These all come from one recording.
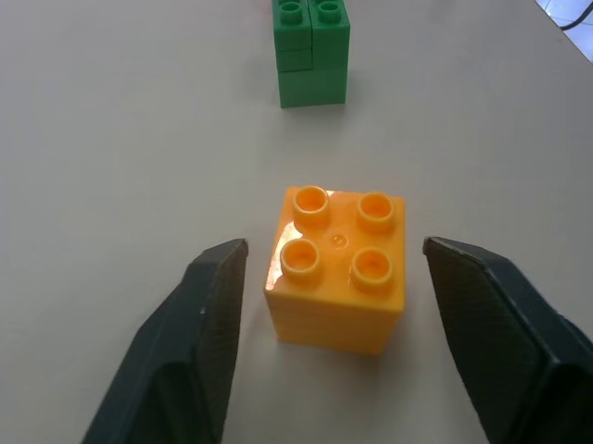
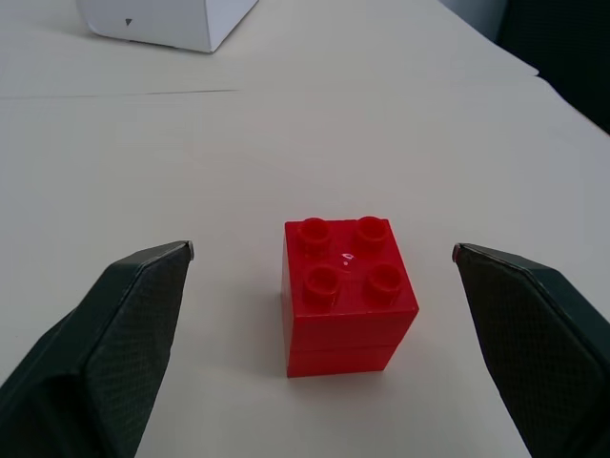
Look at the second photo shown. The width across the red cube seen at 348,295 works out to 1.3 inches.
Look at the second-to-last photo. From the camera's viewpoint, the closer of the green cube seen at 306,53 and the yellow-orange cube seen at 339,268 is the yellow-orange cube.
